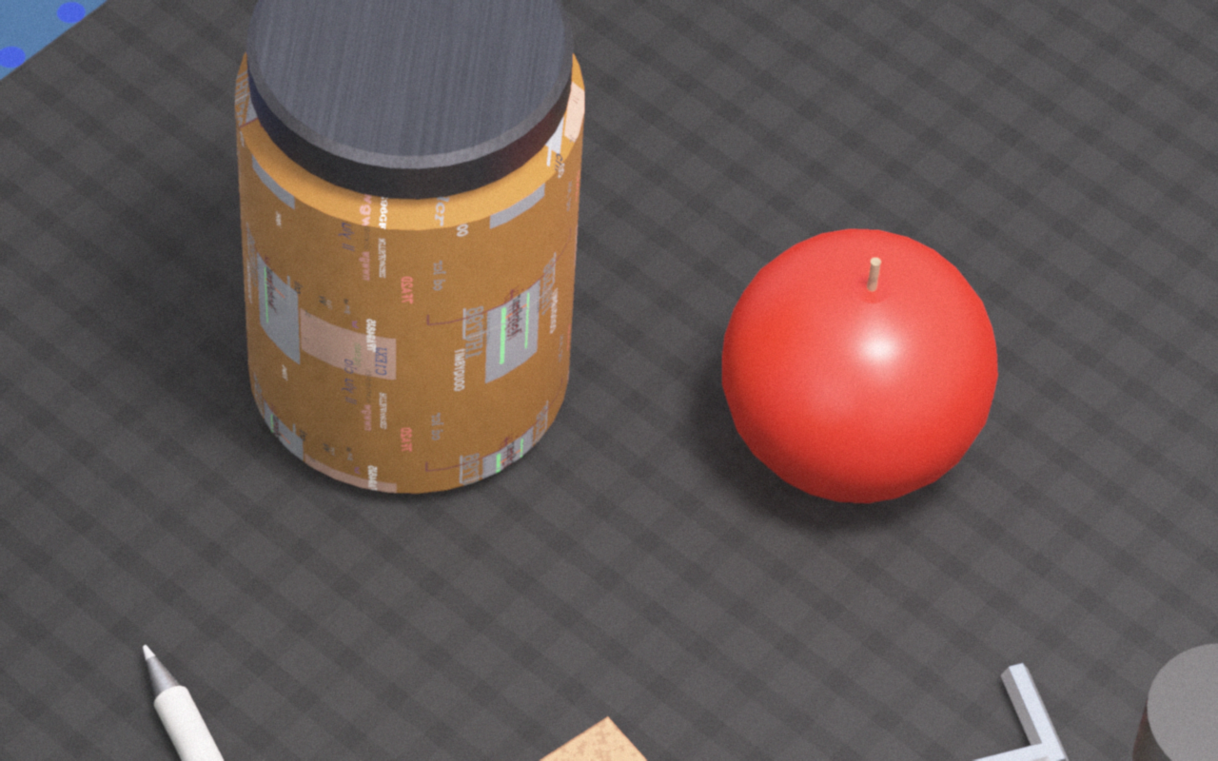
I'd like the distance from the camera to the surface at (350, 13). A rough figure will do.
893 millimetres.
I'd like the distance from the camera to the jar at (409, 231). A rough figure will do.
881 millimetres.
I'd like the distance from the camera to the surface at (50, 376). A rough figure will do.
989 millimetres.
